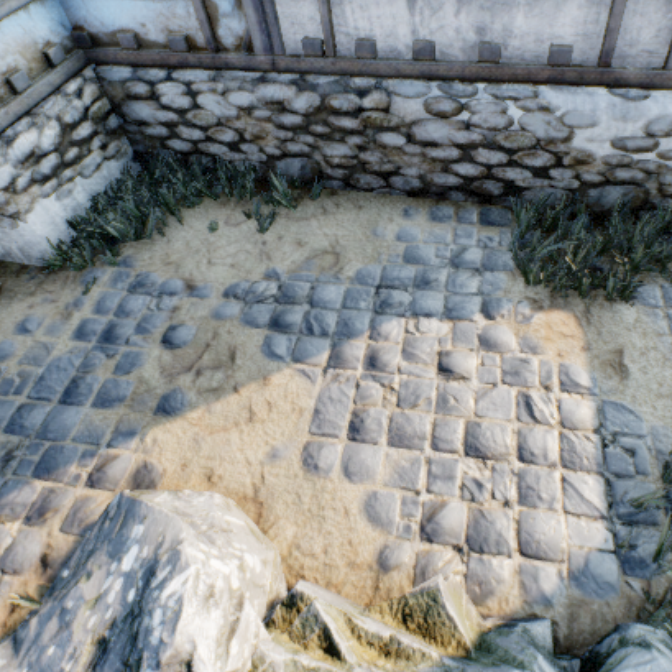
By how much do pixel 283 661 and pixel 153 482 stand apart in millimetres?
1436

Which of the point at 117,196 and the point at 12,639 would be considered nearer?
the point at 12,639

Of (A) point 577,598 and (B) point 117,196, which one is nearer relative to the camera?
(A) point 577,598

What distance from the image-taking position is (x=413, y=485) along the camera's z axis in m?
3.02

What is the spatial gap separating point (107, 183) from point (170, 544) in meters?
3.65

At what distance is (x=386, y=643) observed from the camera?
227cm

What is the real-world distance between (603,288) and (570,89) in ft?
4.68

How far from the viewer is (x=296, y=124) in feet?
14.1

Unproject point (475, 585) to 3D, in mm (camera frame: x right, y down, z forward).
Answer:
(703, 1219, 2676)

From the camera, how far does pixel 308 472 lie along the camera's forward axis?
3163 millimetres

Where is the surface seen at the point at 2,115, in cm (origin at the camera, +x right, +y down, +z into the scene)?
(-251, -169, 404)

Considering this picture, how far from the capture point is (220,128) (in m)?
4.58

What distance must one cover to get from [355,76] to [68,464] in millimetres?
3363

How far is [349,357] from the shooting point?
3601 millimetres

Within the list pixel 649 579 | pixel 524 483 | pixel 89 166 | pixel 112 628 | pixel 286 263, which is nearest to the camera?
pixel 112 628

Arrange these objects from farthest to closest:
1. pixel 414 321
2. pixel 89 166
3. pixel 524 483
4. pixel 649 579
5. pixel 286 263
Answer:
1. pixel 89 166
2. pixel 286 263
3. pixel 414 321
4. pixel 524 483
5. pixel 649 579

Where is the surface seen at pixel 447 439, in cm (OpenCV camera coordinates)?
(67, 60, 314)

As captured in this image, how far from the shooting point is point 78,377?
384 centimetres

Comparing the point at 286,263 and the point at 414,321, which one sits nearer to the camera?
the point at 414,321

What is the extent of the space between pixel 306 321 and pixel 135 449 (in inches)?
53.8

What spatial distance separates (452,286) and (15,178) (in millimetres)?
3398

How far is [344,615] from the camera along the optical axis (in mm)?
2359

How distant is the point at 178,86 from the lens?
4392mm
